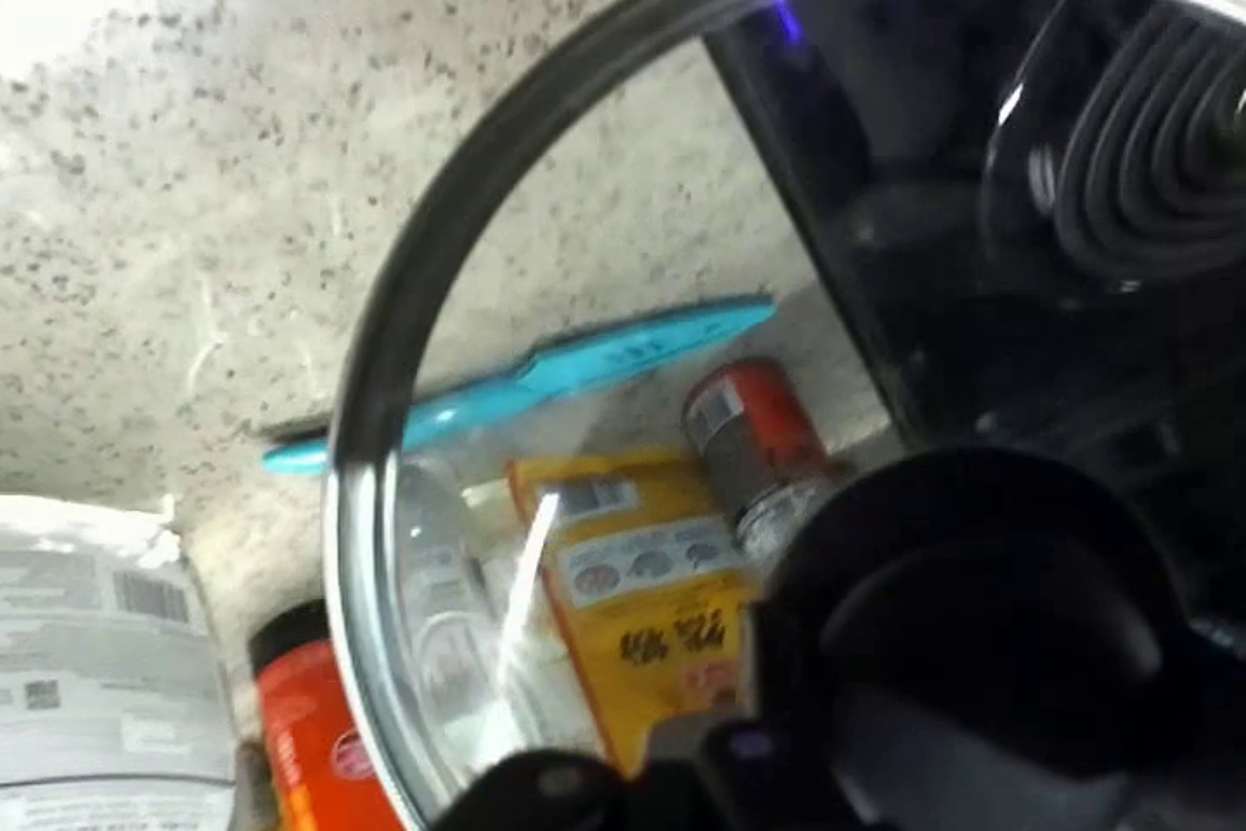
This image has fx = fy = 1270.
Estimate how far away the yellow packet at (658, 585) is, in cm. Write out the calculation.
Physical span ≈ 8.4 cm
Endpoints: (560, 624), (741, 554)
Span in pixels = √((741 − 560)² + (624 − 554)²) = 194 px
Distance = focal length × physical span ÷ span in pixels = 1270 × 8.4 ÷ 194 = 55.0 cm
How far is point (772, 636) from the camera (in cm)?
15.3
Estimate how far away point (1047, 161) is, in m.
0.403
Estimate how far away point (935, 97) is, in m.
0.369
